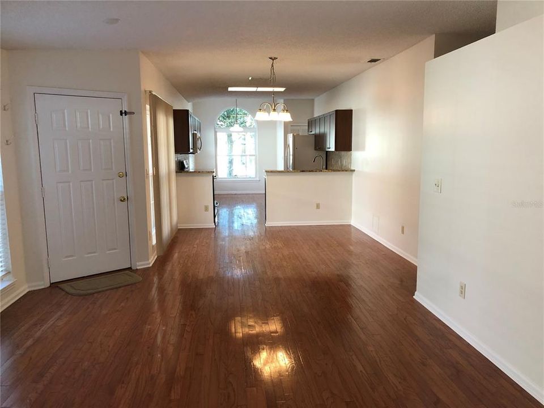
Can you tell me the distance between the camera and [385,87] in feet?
18.1

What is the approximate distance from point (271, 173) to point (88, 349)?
4.61m

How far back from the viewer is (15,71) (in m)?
3.89

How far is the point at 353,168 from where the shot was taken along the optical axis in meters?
7.08

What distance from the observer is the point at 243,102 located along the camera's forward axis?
1117 cm

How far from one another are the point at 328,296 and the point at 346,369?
4.09 ft

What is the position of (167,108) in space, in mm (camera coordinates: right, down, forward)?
(-1589, -1451, 5883)

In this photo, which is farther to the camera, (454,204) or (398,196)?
(398,196)

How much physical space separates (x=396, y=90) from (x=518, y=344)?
3.65 metres

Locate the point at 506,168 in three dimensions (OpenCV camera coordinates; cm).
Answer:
(150, -23, 246)

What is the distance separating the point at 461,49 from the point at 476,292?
179 cm

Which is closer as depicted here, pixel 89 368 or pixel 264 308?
pixel 89 368

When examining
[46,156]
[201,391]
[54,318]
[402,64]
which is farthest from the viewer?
[402,64]

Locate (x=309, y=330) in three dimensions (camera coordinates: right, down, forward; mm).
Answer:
(301, 1006, 3088)

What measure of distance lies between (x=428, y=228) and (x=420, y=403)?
5.34 feet

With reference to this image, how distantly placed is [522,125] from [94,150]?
3.97 m

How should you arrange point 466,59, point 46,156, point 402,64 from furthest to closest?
1. point 402,64
2. point 46,156
3. point 466,59

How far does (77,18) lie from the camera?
10.5 ft

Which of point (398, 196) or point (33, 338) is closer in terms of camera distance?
point (33, 338)

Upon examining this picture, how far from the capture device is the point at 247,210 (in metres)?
8.67

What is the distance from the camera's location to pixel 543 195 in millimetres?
2191

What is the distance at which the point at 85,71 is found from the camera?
421 centimetres

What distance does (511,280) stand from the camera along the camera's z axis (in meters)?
2.43
